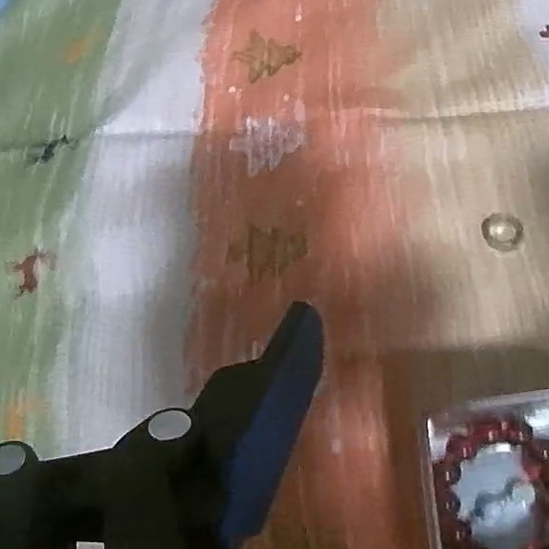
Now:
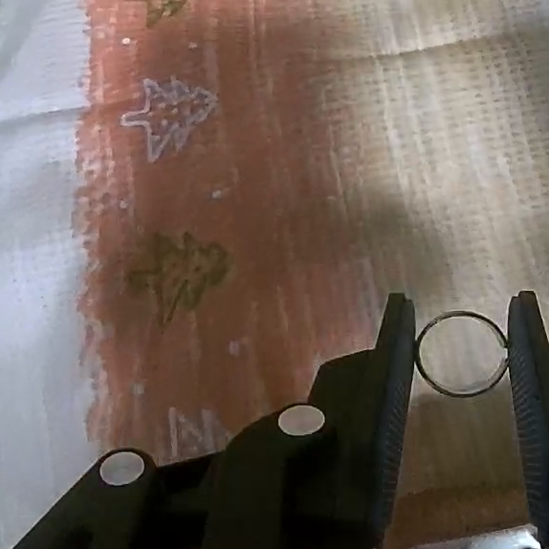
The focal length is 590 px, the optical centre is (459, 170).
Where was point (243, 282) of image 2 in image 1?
[317, 261]
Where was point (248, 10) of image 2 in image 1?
[328, 77]
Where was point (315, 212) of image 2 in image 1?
[373, 219]
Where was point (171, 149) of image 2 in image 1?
[266, 168]
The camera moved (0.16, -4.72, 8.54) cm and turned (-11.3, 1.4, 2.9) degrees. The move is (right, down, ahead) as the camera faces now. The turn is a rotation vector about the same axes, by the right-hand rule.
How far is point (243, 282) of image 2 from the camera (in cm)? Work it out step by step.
In image 1: (317, 261)
Lens distortion: too large to triangulate
Depth ≈ 19.7 cm
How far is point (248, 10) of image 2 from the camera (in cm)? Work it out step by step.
In image 1: (328, 77)
Lens distortion: too large to triangulate
Depth ≈ 24.1 cm
